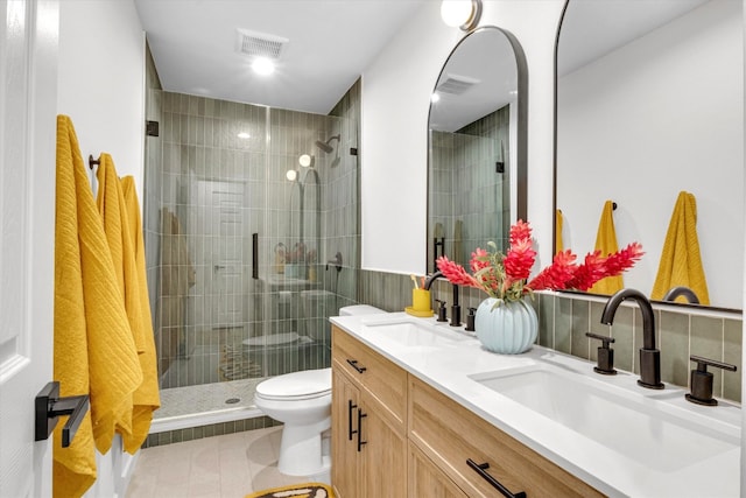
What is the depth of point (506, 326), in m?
1.220
